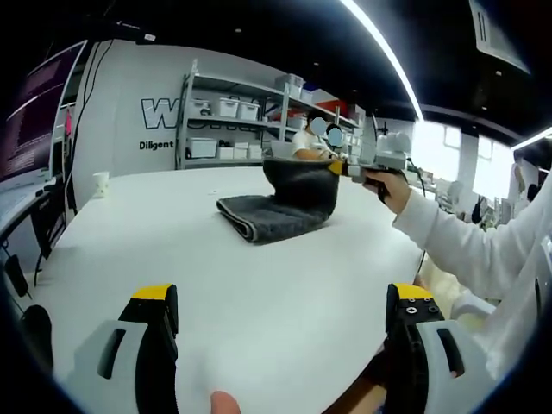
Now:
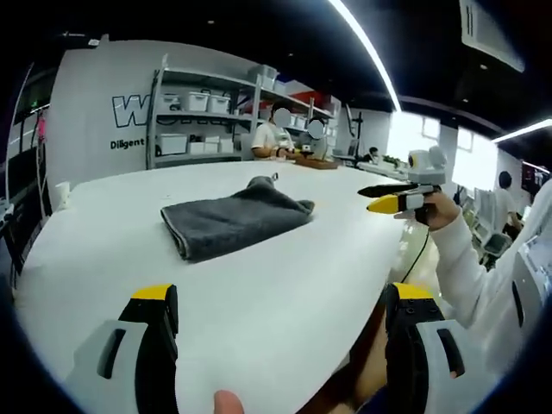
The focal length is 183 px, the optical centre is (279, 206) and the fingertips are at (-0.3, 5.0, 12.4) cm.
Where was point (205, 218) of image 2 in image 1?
[263, 209]
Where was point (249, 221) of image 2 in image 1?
[303, 213]
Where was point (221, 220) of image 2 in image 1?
[277, 211]
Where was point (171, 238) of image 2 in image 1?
[229, 226]
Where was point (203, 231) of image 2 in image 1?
[265, 219]
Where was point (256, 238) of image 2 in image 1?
[310, 228]
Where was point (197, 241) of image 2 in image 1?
[263, 226]
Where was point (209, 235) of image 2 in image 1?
[272, 222]
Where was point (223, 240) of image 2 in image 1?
[285, 227]
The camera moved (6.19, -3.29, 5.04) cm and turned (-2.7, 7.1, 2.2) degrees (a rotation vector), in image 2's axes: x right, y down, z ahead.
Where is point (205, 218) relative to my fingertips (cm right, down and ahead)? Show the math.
Match in image 1: (263, 209)
Lens distortion: too large to triangulate
Depth by eye ≈ 34.0 cm
Right of the camera ≈ -14.5 cm
Down from the camera ≈ 2.3 cm
From the fingertips = (right, down, depth) - fingertips = (-14.5, 2.3, 34.0) - (-0.3, 5.0, 12.4) = (-14.2, -2.7, 21.6) cm
Is that point where the fingertips would close? no
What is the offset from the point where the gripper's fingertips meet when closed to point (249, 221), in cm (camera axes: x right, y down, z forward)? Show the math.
Match in image 1: (303, 213)
Lens distortion: small
Corrected for the turn = (303, 213) rotated by (2.7, -7.1, -2.2) degrees = (280, 204)
Disparity in x = 280 - 249 = 31 px
Pixels from centre = 280 - 279 = 1 px
Depth = (focal length * move right - pixels from centre * move ahead) / disparity = (183 * 6.19 - 1 * 5.04) / 31 = (1132.77 - 5.04) / 31 = 1127.73 / 31 = 36.4 cm
Right of the camera = (x - centre x) * depth / focal length = (249 - 279) * 36.4 / 183 = -6.0 cm
Down from the camera = (y - centre y) * depth / focal length = (221 - 206) * 36.4 / 183 = 3.0 cm
From the fingertips = (right, down, depth) - fingertips = (-6.0, 3.0, 36.4) - (-0.3, 5.0, 12.4) = (-5.7, -2.0, 24.0) cm
Is that point where the fingertips would close? no
